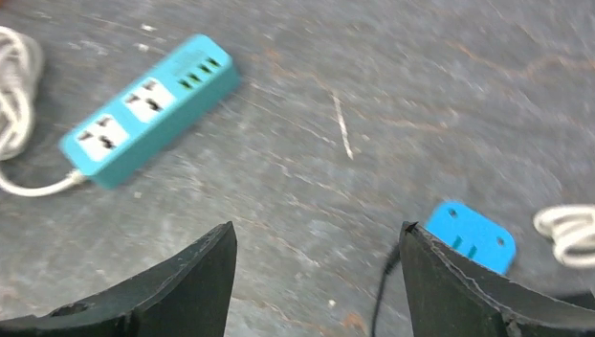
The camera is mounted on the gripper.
Input: Which would the camera see as farther away: point [245, 172] or point [538, 254]?
Options: point [538, 254] | point [245, 172]
Output: point [245, 172]
Input: Which would the camera see as farther away: point [127, 5] or point [253, 258]?
Options: point [253, 258] | point [127, 5]
Output: point [127, 5]
Input: Which would the camera see as farther away: point [495, 153] or point [3, 117]?
Options: point [3, 117] | point [495, 153]
Output: point [3, 117]
